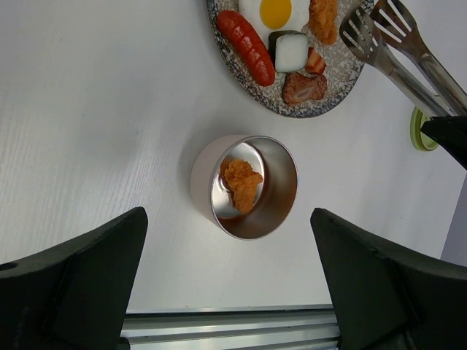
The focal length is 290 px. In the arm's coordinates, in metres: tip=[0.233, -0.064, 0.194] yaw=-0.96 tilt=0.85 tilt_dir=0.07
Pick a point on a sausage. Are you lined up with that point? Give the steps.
Sausage: at (234, 27)
Going straight down, the gripper lands at: (145, 169)
Offset right in the picture ≈ 0.089 m
Offset up in the picture ≈ 0.150 m
Picture right, in the arm's axes = (cos(yaw), sin(yaw)) = (cos(-0.96), sin(-0.96)) = (0.574, -0.819)
Picture up, in the arm's axes = (-sin(yaw), cos(yaw)) = (0.819, 0.574)
Move = offset right × picture right + offset up × picture up = 0.089 × (0.574, -0.819) + 0.150 × (0.819, 0.574) = (0.174, 0.013) m
New position = tip + move = (0.233, -0.064) + (0.174, 0.013) = (0.407, -0.051) m
Length of the move = √(0.174² + 0.013²) = 0.174 m
Lined up (within 0.02 m)? 0.174 ≥ 0.02, so no
